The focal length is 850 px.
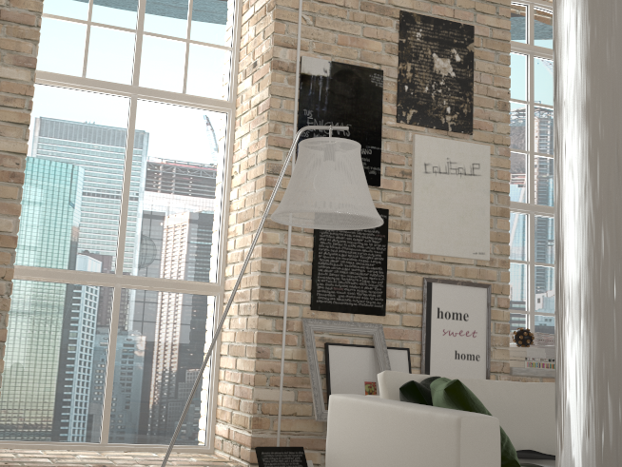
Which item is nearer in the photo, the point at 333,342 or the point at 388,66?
the point at 333,342

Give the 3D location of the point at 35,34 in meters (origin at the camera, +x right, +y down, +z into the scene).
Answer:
(-1.57, -1.13, 4.68)

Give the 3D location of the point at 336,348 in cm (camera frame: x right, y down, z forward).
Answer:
(15, 70, 522)

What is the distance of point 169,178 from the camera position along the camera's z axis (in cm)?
564

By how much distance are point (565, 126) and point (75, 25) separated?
5682mm

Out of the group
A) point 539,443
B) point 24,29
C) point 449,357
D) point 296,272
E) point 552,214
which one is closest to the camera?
point 539,443

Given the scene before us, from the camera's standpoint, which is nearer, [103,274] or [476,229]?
[103,274]

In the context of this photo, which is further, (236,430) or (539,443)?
(236,430)

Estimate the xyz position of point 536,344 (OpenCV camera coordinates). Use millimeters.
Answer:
(1627, 802, 6388)

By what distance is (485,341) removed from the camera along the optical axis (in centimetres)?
570

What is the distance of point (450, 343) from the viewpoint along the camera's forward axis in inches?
220

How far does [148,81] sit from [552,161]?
131 inches

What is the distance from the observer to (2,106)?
4.56m

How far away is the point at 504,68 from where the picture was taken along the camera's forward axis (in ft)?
19.8

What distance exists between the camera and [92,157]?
544 centimetres

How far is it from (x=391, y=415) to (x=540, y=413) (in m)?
1.02

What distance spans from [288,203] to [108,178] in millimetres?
2506

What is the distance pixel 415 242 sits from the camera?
554cm

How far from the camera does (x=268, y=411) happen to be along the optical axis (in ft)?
16.5

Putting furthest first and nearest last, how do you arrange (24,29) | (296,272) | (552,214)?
1. (552,214)
2. (296,272)
3. (24,29)

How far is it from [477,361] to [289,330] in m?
1.33

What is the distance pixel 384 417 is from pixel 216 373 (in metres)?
2.23

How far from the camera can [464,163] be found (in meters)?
5.76
